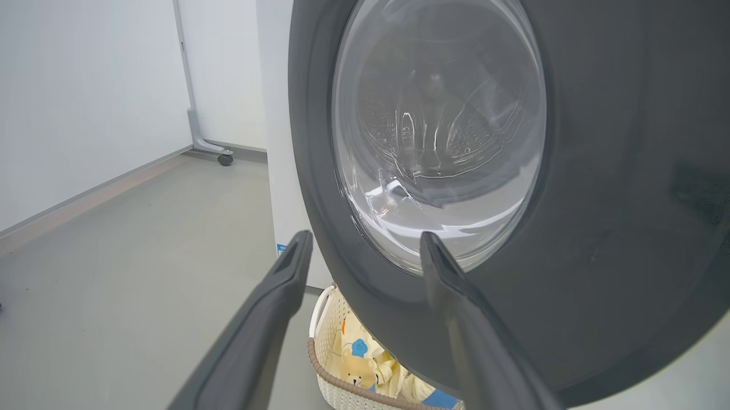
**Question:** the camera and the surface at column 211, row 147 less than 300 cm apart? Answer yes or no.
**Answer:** Yes

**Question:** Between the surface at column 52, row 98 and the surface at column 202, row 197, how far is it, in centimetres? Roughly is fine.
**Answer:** 48 cm

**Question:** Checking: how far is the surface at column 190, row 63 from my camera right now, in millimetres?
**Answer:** 1127 mm

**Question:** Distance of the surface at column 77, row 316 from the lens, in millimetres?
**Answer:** 577 mm

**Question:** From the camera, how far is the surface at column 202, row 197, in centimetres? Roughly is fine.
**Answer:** 102 cm

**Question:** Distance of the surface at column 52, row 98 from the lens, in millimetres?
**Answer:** 728 mm

